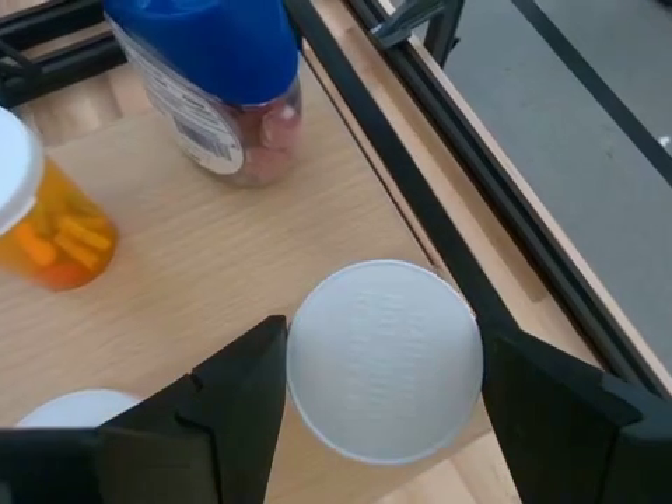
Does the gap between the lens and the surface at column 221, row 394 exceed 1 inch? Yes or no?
yes
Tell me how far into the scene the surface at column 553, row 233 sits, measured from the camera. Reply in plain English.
Seen from the camera, the surface at column 553, row 233 lies at a depth of 0.346 metres.
